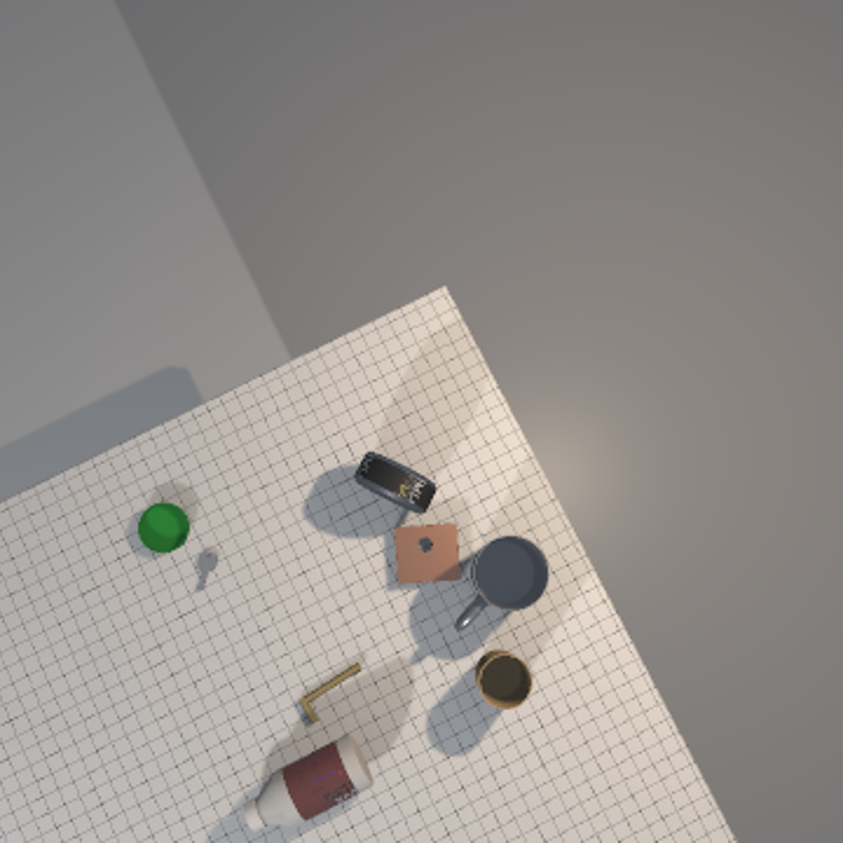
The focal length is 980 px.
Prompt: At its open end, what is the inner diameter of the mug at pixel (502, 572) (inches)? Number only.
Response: 2.9

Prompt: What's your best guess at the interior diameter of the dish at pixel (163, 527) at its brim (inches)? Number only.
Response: 2.0

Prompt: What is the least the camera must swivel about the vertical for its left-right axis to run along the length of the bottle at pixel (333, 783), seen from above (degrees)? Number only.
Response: 27

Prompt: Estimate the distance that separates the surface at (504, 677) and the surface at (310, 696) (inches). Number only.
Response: 8.2

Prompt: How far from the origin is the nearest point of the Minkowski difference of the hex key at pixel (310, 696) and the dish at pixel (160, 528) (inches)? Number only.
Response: 8.1

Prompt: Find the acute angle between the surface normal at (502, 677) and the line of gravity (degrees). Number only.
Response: 1

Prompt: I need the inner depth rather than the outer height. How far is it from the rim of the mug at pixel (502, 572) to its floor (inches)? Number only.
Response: 3.3

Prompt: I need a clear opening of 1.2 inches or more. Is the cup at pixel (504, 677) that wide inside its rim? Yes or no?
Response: yes

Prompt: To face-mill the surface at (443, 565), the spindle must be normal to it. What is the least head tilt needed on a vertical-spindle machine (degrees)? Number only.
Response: 0

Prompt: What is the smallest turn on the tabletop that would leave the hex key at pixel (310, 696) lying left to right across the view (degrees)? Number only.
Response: 32

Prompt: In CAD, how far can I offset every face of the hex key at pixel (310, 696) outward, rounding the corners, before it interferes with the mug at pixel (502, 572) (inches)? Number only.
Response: 4.5

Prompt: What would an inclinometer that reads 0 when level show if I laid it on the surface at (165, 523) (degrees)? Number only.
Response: 0

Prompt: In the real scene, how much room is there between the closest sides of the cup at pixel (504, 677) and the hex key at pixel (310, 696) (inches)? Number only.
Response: 4.8

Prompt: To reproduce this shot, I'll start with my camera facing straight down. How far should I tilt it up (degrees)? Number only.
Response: 8

